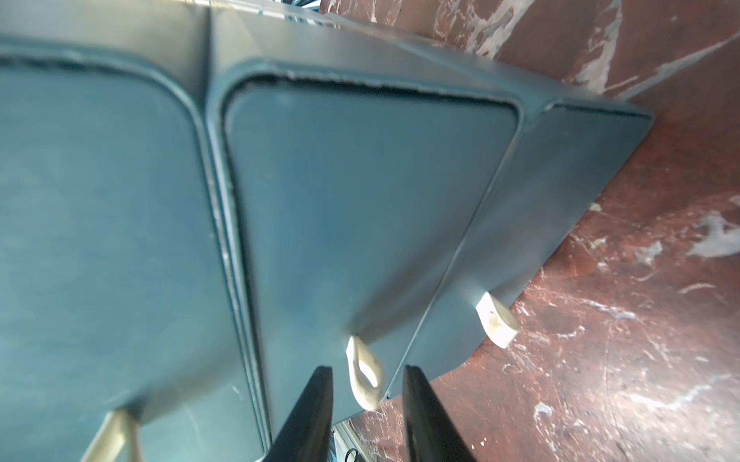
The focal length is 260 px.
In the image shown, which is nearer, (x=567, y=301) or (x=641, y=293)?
(x=641, y=293)

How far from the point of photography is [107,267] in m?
0.05

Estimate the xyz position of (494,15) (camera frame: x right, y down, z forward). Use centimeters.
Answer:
(7.4, -12.0, 15.8)

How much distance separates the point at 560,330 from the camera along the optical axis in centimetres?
14.8

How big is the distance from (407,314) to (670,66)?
13.3 cm

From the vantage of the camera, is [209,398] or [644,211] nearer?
[209,398]

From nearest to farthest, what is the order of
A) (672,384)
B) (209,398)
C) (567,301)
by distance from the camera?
(209,398)
(672,384)
(567,301)

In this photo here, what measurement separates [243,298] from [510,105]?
0.08 metres

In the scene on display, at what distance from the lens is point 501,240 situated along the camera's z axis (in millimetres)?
110

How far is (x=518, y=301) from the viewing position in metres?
0.17

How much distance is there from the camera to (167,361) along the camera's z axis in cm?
7.0

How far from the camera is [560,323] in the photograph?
0.15 meters

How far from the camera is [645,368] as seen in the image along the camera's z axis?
0.387ft

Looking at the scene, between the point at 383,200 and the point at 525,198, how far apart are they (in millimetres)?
62

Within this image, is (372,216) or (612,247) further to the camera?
(612,247)

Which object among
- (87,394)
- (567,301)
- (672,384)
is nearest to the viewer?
(87,394)

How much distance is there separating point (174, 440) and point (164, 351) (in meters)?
0.06

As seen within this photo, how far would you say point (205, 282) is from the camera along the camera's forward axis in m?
0.06

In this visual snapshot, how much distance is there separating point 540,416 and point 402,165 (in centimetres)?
18.5

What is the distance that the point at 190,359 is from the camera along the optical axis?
0.07m

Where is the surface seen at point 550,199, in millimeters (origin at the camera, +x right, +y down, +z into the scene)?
(72, -12, 106)

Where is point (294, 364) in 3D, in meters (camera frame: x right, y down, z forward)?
(-0.028, 0.046, 0.098)
